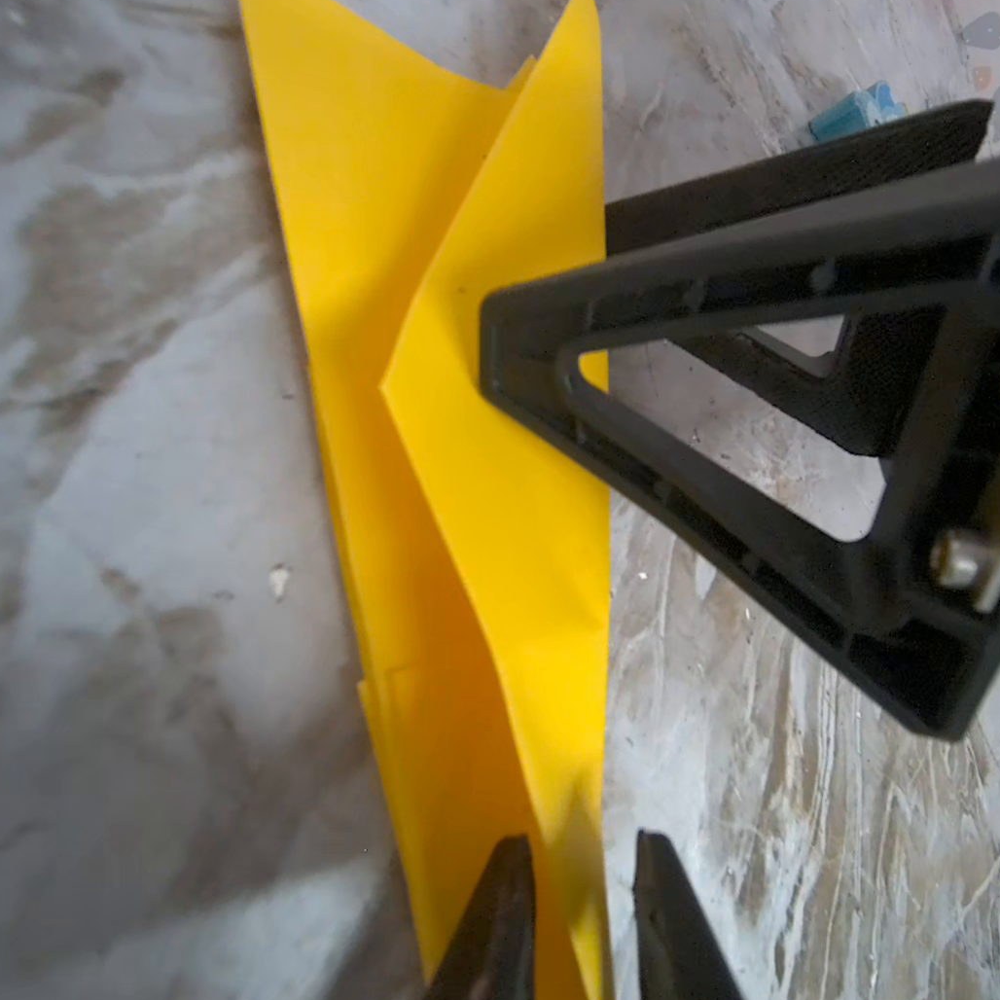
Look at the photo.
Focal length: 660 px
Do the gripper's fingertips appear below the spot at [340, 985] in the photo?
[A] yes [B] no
[B]

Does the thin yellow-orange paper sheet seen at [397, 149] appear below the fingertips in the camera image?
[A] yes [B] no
[B]

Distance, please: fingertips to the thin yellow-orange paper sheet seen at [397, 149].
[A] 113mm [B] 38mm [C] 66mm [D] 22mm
[A]

